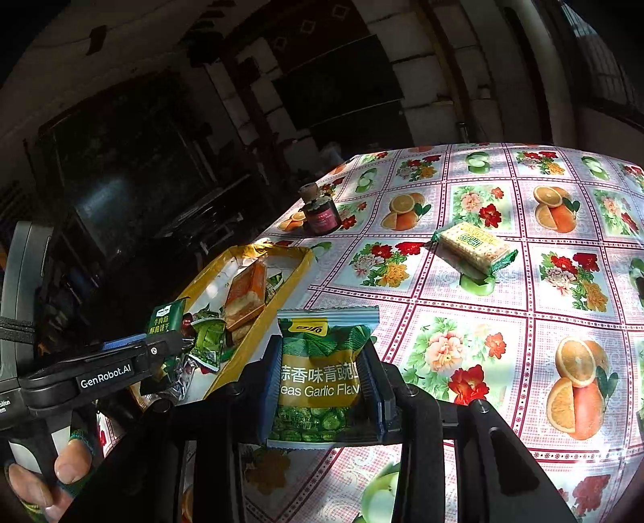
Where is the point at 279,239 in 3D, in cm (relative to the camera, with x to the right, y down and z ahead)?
(-7.7, -7.7, 49.8)

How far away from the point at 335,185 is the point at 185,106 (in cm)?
363.7

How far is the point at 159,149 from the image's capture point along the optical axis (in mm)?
2467

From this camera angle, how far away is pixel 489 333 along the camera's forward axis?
0.574 ft

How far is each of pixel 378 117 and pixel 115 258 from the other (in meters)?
3.223

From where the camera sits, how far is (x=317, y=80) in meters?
1.903

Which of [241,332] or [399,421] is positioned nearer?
[399,421]

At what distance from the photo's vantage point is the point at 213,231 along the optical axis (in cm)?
174.7

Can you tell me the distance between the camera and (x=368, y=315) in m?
0.117

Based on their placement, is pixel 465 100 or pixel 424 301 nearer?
pixel 424 301

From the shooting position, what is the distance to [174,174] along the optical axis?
272.0 centimetres

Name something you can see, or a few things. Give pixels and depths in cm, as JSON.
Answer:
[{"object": "floral tablecloth", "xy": [463, 322], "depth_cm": 19.7}, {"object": "green-ended wrapper", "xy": [472, 245], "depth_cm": 23.6}, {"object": "green pea snack bag", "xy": [322, 369], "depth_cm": 10.5}]

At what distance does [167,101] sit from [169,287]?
2.697m

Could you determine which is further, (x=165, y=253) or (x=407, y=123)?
(x=165, y=253)

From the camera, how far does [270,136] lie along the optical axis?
265.3 centimetres

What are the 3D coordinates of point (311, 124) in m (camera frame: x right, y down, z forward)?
(-0.071, -1.685, 2.344)

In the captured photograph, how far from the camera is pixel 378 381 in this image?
84 millimetres

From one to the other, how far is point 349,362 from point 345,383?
10mm
